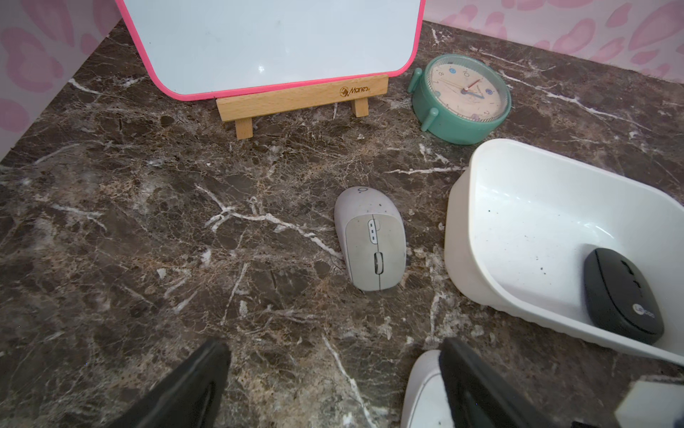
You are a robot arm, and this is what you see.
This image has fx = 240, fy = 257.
1. The wooden easel — how much sideways and how much up or down to line up in centimetres?
9.4 cm to the left, 6.7 cm up
2. In the direction the gripper is pointing, how far off is the white mouse in centimetres?
13.4 cm
3. Does the extended centerline of the gripper come within 2 cm of the white mouse?
nope
